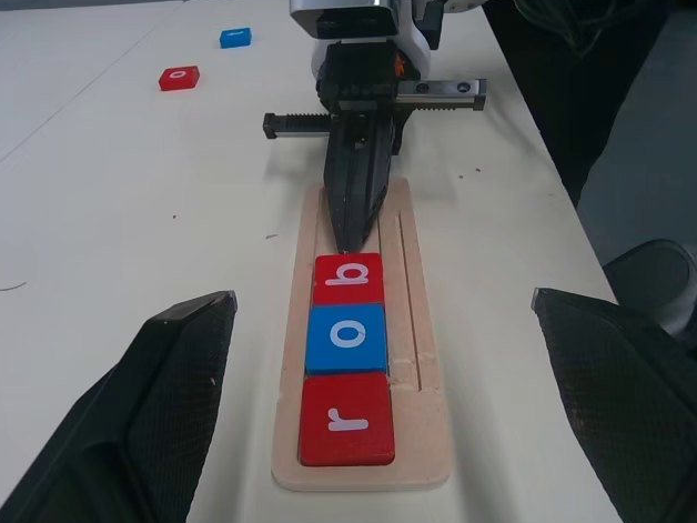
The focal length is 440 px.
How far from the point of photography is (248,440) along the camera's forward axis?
0.519 ft

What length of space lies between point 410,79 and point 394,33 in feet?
0.123

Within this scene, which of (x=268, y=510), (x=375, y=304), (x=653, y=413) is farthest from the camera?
(x=375, y=304)

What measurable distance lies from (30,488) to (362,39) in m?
0.217

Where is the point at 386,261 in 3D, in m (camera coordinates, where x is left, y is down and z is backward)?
(-0.018, 0.000, -0.208)

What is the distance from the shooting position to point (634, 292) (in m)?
0.353

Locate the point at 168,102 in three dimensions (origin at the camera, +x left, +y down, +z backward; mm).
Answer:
(155, -136, -376)

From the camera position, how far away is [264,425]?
0.162m

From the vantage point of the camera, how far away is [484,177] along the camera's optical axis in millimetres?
263

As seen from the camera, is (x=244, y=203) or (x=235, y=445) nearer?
(x=235, y=445)

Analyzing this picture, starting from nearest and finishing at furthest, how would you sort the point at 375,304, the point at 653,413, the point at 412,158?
1. the point at 653,413
2. the point at 375,304
3. the point at 412,158

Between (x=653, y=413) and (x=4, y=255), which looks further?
(x=4, y=255)

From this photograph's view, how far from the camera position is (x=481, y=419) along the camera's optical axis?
6.20 inches

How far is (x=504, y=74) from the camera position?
364 mm

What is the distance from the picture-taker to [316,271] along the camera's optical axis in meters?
0.195

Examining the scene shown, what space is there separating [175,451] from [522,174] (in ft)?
0.811

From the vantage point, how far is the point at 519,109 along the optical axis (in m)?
0.320

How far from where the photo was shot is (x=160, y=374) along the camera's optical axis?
2.61 inches

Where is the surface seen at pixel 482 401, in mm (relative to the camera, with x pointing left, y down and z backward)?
(-50, 52, -162)

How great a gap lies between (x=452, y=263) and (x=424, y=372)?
0.069 metres

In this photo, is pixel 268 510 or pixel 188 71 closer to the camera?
pixel 268 510

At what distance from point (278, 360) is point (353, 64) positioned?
0.472 feet

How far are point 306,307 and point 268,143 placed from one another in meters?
0.160
